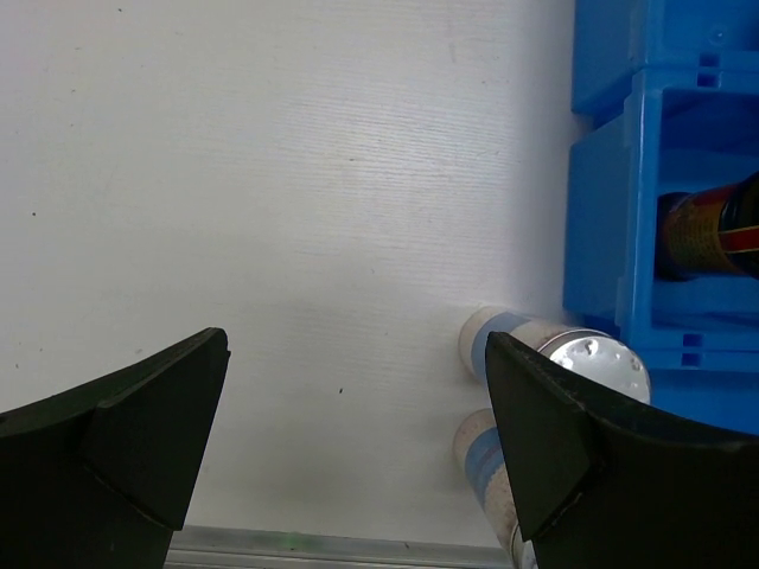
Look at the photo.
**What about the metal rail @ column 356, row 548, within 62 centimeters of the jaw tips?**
Yes

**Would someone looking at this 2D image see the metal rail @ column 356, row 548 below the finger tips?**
Yes

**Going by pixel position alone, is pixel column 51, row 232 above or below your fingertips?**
Above

